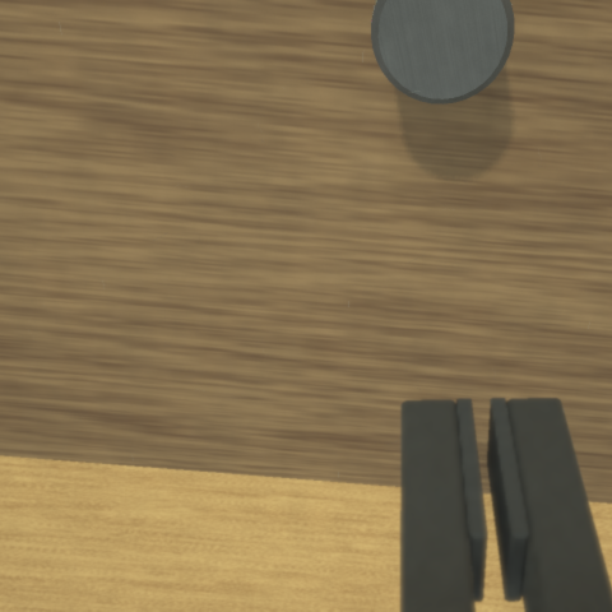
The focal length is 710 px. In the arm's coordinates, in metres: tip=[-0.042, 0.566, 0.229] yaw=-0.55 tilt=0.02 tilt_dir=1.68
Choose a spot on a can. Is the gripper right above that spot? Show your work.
Can: pixel (441, 46)
Where the gripper would land: (434, 18)
Gap right in the image: about 0.003 m
Gap up in the image: about -0.013 m
Image right, in the arm's axes = (cos(yaw), sin(yaw)) = (cos(-0.55), sin(-0.55)) = (0.853, -0.523)
Image up, in the arm's axes = (-sin(yaw), cos(yaw)) = (0.523, 0.853)
Move = gap right * image right + gap up * image up = 0.003 * (0.853, -0.523) + (-0.013) * (0.523, 0.853) = (-0.004, -0.013) m
New position = tip + move = (-0.042, 0.566) + (-0.004, -0.013) = (-0.046, 0.553) m
Distance to move = sqrt((-0.004)^2 + (-0.013)^2) = 0.014 m
Lined up (within 0.02 m)? 0.014 < 0.02, so yes
